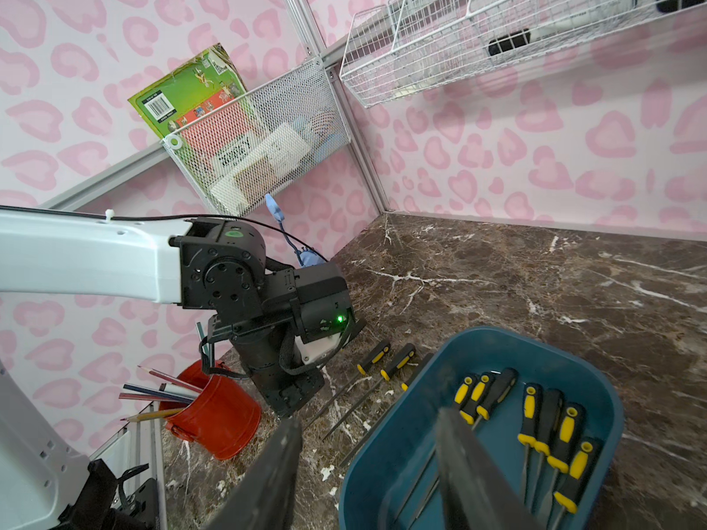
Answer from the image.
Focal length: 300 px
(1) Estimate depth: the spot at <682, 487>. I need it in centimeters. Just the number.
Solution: 22.8
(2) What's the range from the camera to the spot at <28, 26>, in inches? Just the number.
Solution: 18.9
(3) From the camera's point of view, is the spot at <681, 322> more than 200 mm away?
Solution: yes
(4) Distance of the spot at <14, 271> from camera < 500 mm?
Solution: yes
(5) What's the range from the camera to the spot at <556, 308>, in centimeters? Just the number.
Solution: 39.2
